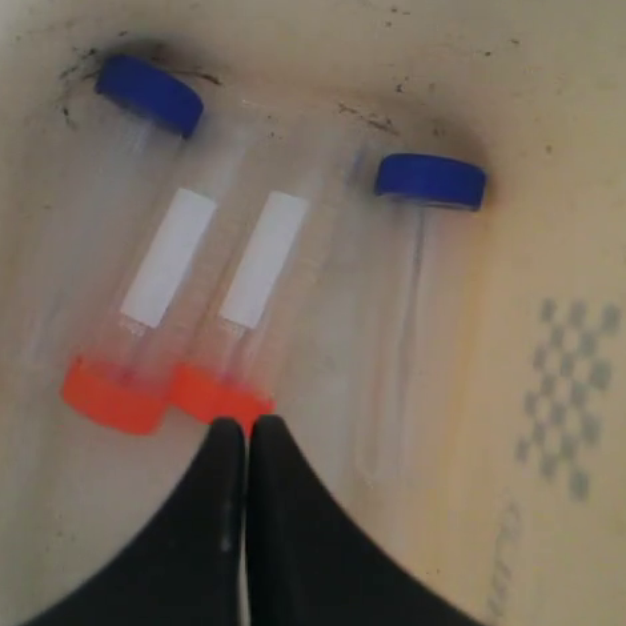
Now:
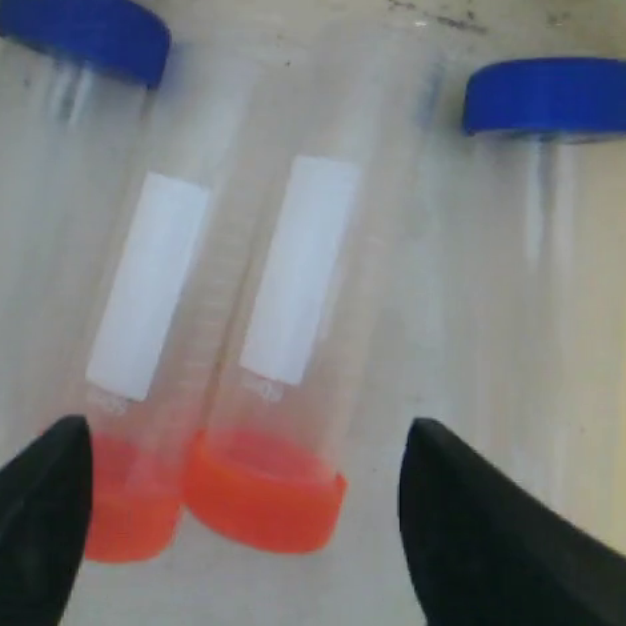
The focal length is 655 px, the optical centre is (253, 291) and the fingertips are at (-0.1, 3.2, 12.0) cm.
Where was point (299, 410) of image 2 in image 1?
[252, 346]
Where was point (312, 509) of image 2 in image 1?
[252, 411]
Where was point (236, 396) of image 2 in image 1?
[213, 333]
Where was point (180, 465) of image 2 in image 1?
[171, 375]
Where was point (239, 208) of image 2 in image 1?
[230, 218]
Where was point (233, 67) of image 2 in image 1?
[239, 131]
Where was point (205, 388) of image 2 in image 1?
[195, 327]
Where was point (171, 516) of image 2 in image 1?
[161, 407]
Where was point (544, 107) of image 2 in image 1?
[421, 183]
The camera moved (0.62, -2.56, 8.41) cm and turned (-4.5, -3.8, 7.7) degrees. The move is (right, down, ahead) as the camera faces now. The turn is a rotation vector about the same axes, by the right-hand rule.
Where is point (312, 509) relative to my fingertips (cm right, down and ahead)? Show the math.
Match in image 1: (252, 411)
Lens distortion: small
Corrected for the turn = (252, 411) rotated by (4.5, 3.8, -7.7) degrees = (308, 355)
Shift in y = 355 - 509 = -154 px
Pixels from centre = 355 - 291 = 64 px
Depth = (focal length × move down - pixels from centre × move ahead) / shift = (655 × (-2.56) - 64 × 8.41) / (-154) = (-1676.8 - 538.24) / (-154) = -2215.04 / (-154) = 14.4 cm
Right of the camera = (x - centre x) × depth / focal length = (312 - 253) × 14.4 / 655 = 1.3 cm
Down from the camera = (y - centre y) × depth / focal length = (509 - 291) × 14.4 / 655 = 4.8 cm
From the fingertips = (right, down, depth) - fingertips = (1.3, 4.8, 14.4) - (-0.1, 3.2, 12.0) = (1.4, 1.6, 2.4) cm
Between the fingers? no
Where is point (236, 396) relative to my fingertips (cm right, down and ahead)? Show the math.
Match in image 1: (213, 333)
Lens distortion: small
Corrected for the turn = (213, 333) rotated by (4.5, 3.8, -7.7) degrees = (259, 284)
Shift in y = 284 - 396 = -112 px
Pixels from centre = 284 - 291 = -7 px
Depth = (focal length × move down - pixels from centre × move ahead) / shift = (655 × (-2.56) - (-7) × 8.41) / (-112) = (-1676.8 - (-58.87)) / (-112) = -1617.93 / (-112) = 14.4 cm
Right of the camera = (x - centre x) × depth / focal length = (236 - 253) × 14.4 / 655 = -0.4 cm
Down from the camera = (y - centre y) × depth / focal length = (396 - 291) × 14.4 / 655 = 2.3 cm
From the fingertips = (right, down, depth) - fingertips = (-0.4, 2.3, 14.4) - (-0.1, 3.2, 12.0) = (-0.3, -0.9, 2.4) cm
Between the fingers? no
